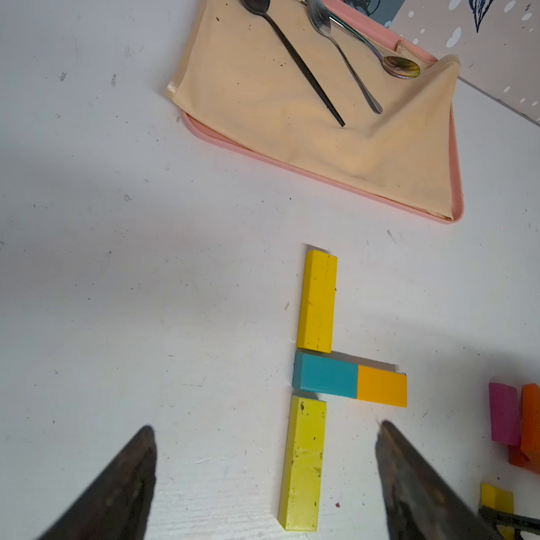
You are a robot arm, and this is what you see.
Robot, how far are your fingertips from the partly built letter at (325, 380)? A rough figure will do. Spell it out.
Answer: Nineteen centimetres
